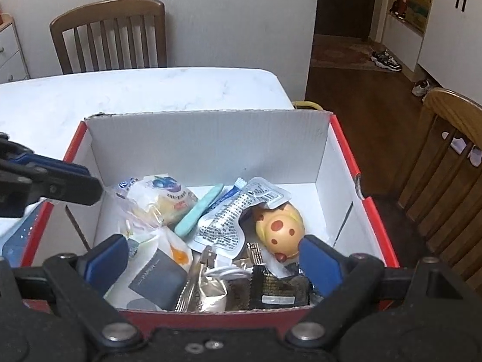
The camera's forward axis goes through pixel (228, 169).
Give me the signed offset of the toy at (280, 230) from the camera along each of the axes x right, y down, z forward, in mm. 60, 61, 287
